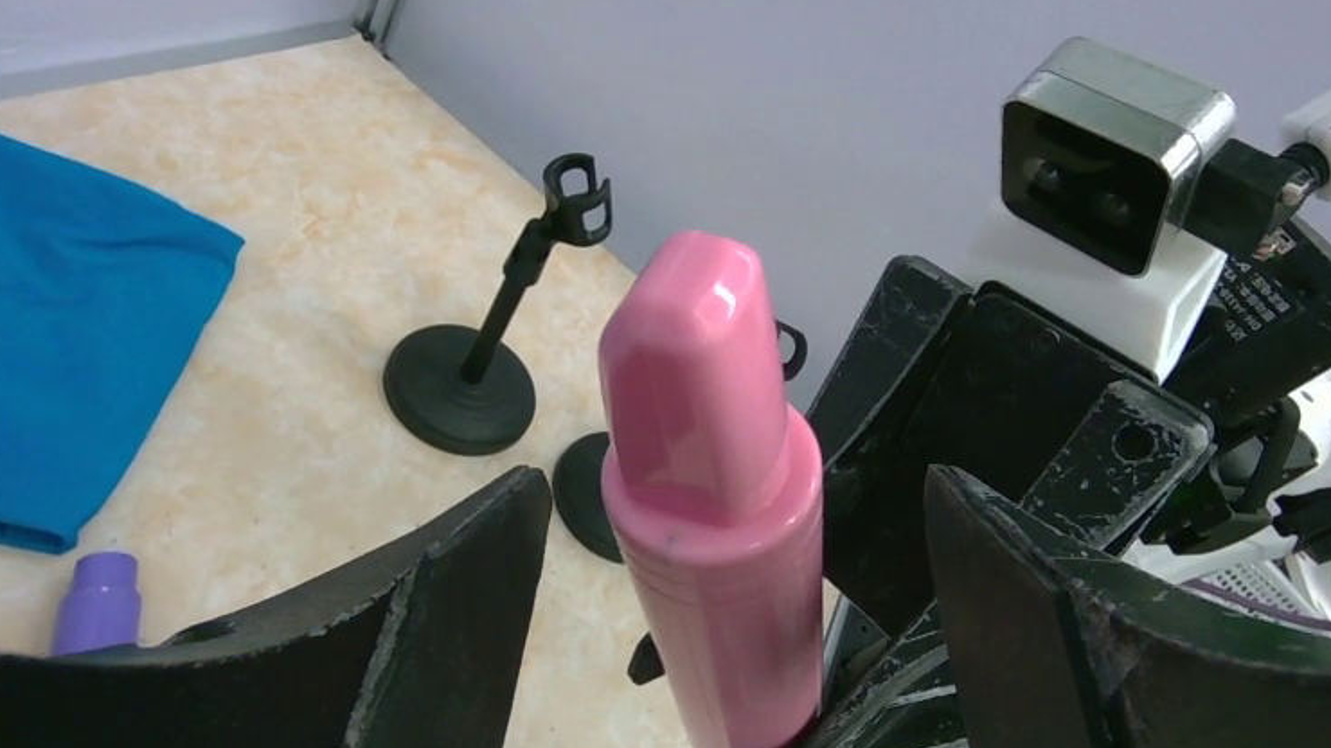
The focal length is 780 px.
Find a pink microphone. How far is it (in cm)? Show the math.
Pixel: (713, 463)
Opposite edges: (622, 549), (820, 491)
Size in pixels = √((820 - 622)² + (549 - 491)²) = 206 px
Actual size ≈ 3.0 cm
Depth = focal length · actual size / size in pixels = 780 · 3.0 / 206 = 11.4 cm
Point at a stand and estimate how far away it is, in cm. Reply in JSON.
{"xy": [459, 389], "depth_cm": 56.9}
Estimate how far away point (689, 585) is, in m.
0.114
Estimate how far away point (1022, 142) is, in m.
0.175
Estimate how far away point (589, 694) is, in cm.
50.7
